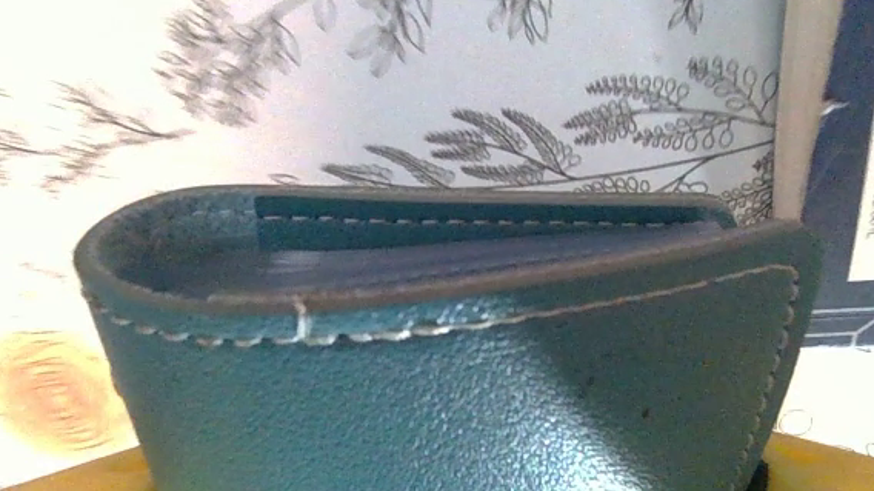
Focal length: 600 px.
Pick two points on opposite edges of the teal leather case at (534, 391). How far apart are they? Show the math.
True size ≈ 7.0 cm
Edge pixels: (119, 391), (785, 391)
Apparent size = 785 - 119 = 666 px
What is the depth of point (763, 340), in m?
0.063
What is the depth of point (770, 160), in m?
0.112
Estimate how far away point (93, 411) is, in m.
0.149
